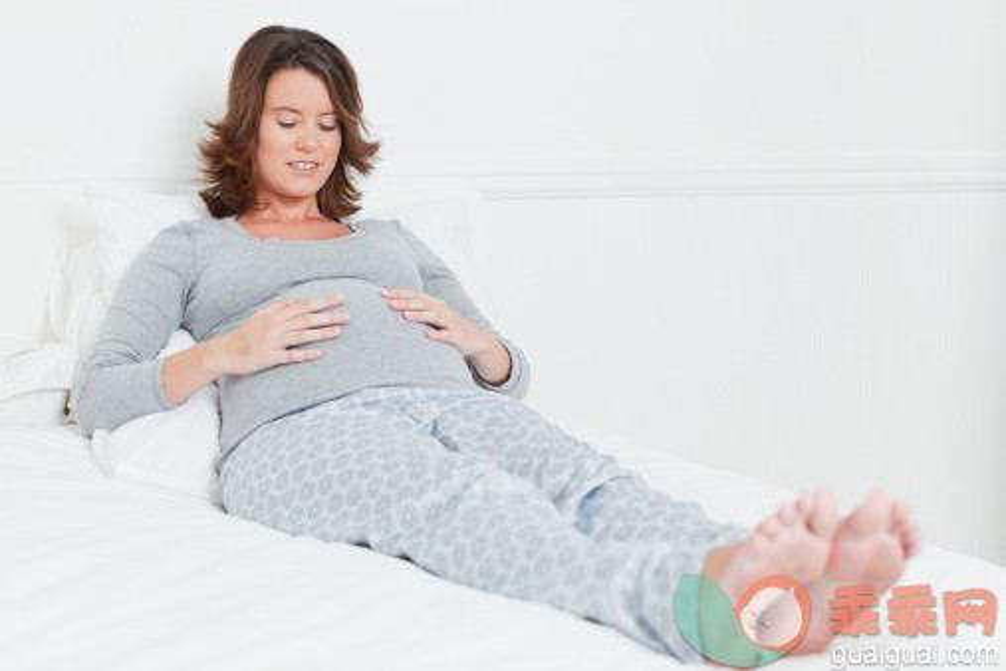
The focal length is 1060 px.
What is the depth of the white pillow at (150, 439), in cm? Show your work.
Opposite edges: (179, 330), (178, 491)
Real size ≈ 19.3 cm
Size in pixels = √((179 - 178)² + (491 - 330)²) = 161 px
Depth = focal length · real size / size in pixels = 1060 · 19.3 / 161 = 127.1 cm
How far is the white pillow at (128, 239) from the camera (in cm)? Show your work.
Opposite edges: (103, 293), (202, 206)
Real size ≈ 19.4 cm
Size in pixels = √((202 - 103)² + (293 - 206)²) = 132 px
Depth = focal length · real size / size in pixels = 1060 · 19.4 / 132 = 155.8 cm
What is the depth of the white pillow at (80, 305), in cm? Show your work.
Opposite edges: (76, 244), (76, 358)
Real size ≈ 17.4 cm
Size in pixels = 358 - 244 = 114 px
Depth = focal length · real size / size in pixels = 1060 · 17.4 / 114 = 161.8 cm
